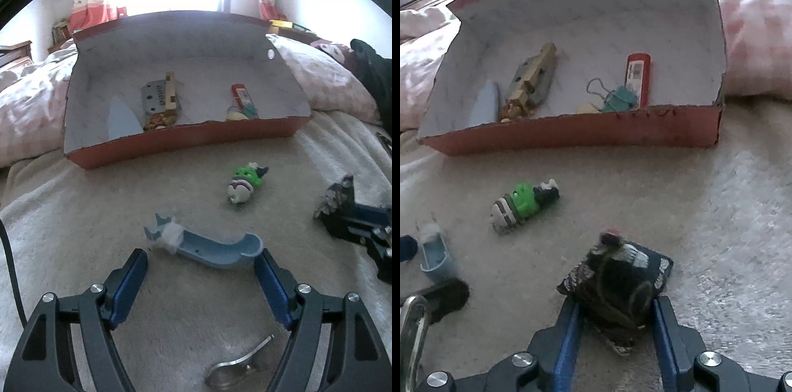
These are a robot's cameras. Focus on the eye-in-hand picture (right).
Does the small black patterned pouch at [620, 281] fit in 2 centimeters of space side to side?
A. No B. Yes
A
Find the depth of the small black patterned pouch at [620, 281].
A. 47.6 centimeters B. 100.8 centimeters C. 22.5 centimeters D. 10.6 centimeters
D
